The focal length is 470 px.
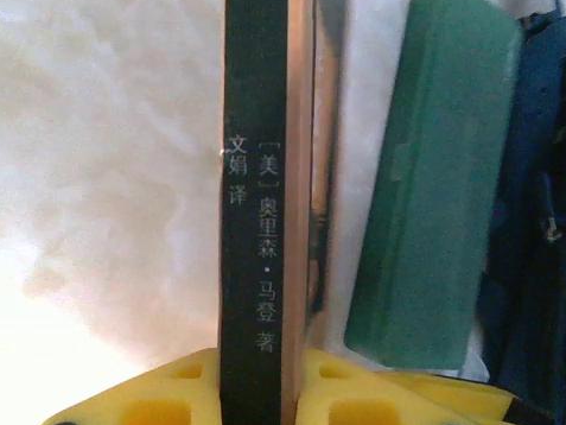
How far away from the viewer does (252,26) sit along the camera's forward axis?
69 millimetres

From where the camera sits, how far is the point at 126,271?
0.176 metres

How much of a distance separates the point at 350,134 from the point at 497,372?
17.9 cm

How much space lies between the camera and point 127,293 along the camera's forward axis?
177 millimetres

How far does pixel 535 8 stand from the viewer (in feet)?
1.071

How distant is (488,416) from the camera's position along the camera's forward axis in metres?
0.197

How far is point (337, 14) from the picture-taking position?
0.746ft

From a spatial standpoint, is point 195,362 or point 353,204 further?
point 353,204

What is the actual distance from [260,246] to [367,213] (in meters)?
0.182

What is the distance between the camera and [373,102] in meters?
0.245

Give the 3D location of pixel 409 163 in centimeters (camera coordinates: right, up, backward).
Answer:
(6.1, 2.4, -22.8)

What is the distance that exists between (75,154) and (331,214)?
0.123 m

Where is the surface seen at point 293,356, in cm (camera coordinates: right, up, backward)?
(0.2, -2.2, -7.0)

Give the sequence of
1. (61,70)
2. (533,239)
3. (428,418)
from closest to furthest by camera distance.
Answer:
(428,418) < (61,70) < (533,239)

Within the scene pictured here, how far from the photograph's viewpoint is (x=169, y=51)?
18.0 cm

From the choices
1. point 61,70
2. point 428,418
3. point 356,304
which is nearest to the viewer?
point 428,418

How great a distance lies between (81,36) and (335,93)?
11.9 cm

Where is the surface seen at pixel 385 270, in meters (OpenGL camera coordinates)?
(0.049, -0.027, -0.227)

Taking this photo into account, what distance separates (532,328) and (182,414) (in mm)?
270

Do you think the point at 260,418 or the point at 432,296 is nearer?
the point at 260,418

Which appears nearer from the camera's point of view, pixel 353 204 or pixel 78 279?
pixel 78 279

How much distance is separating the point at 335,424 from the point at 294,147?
0.138ft

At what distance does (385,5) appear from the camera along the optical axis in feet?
0.803
